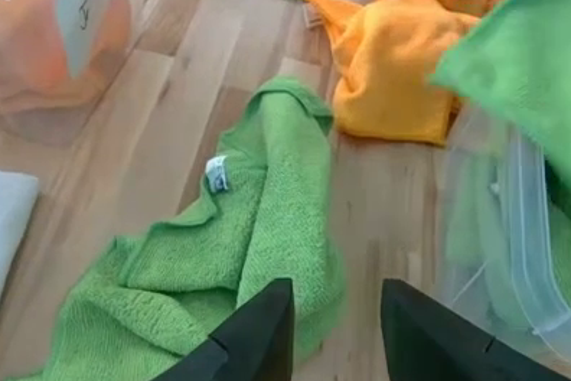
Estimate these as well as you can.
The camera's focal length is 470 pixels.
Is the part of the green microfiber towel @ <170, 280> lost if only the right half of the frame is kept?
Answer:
Yes
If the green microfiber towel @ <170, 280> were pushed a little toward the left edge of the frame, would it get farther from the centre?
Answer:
Yes
